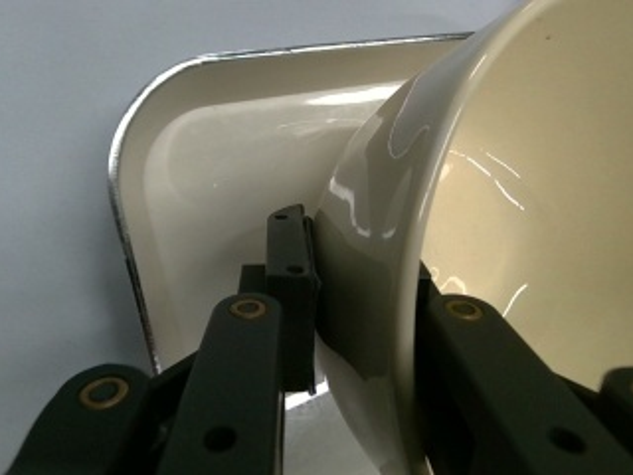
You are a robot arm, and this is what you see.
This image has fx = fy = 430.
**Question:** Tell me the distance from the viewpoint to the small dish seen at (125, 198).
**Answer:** About 10.6 centimetres.

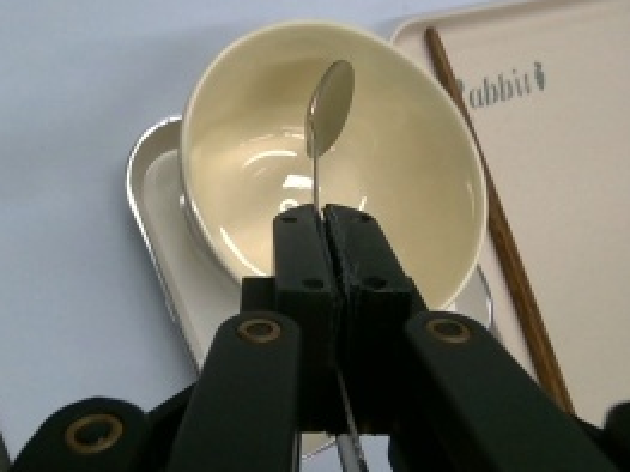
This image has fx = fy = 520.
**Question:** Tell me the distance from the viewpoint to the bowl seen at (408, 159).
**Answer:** About 23.7 centimetres.

